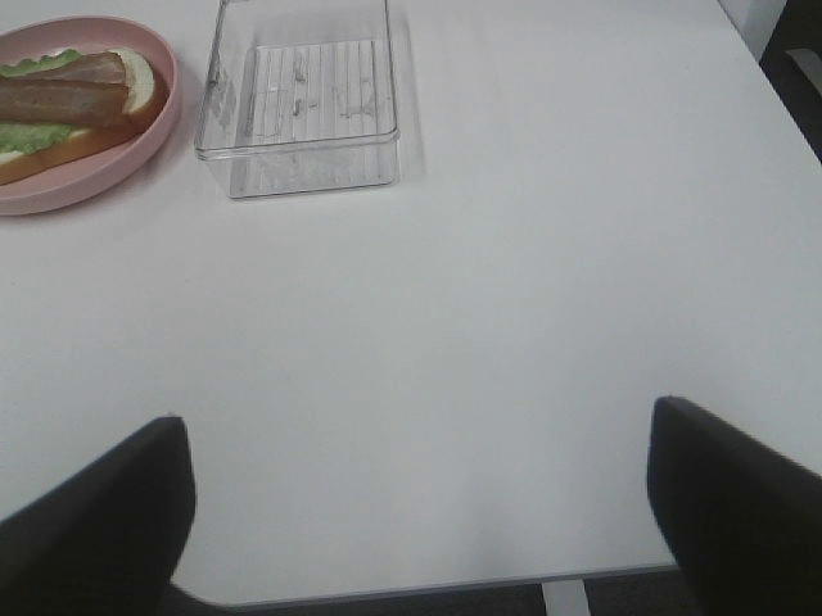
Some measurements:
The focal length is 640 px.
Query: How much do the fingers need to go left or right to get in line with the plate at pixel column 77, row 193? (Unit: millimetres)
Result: 219 millimetres left
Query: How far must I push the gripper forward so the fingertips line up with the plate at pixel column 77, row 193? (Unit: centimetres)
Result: Roughly 33.5 centimetres
